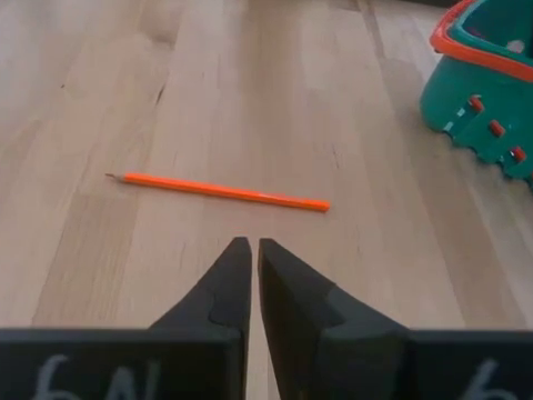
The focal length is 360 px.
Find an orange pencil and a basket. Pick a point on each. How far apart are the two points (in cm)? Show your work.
Orange pencil: at (223, 191), depth: about 28.1 cm
Basket: at (495, 111), depth: about 31.0 cm
Offset across the image: about 24.6 cm
Depth offset = 31.0 - 28.1 = 2.9 cm
Straight-line distance = sqrt(offset across the image^2 + depth offset^2) = sqrt(24.6^2 + 2.9^2) = 24.8 cm
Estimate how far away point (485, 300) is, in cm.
26.0
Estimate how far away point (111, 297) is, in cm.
22.6
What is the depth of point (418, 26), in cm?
49.7
